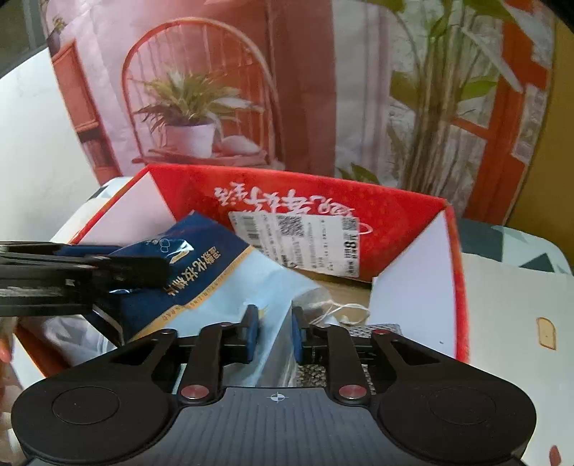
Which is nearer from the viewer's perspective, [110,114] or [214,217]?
[214,217]

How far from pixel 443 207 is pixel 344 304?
0.449 ft

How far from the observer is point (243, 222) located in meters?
0.273

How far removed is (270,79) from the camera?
413 mm

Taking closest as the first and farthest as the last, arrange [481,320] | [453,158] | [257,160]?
1. [481,320]
2. [453,158]
3. [257,160]

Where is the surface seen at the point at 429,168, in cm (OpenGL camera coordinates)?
(28.8, 15.3, -42.5)

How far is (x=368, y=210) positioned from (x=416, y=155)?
0.311 metres

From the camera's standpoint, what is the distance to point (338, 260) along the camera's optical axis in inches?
10.30

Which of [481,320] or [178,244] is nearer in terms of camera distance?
[178,244]

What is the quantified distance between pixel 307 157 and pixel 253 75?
0.655ft

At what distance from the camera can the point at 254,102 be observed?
45.9cm

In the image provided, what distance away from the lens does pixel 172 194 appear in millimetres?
285

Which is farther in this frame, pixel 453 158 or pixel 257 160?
pixel 257 160

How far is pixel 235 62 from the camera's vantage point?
1.317 feet

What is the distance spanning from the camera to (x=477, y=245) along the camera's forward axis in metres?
0.308

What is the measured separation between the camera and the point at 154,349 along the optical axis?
75 mm

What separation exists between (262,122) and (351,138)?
6.95 inches

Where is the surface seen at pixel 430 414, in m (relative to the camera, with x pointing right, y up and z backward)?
(0.034, -0.036, -0.043)

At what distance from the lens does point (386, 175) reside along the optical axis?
484 millimetres

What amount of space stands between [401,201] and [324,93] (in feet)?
1.044

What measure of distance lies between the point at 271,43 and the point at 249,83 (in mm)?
94

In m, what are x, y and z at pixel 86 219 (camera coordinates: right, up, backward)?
(-0.386, 0.064, -0.447)

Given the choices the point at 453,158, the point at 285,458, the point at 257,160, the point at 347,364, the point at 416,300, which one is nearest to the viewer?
the point at 285,458
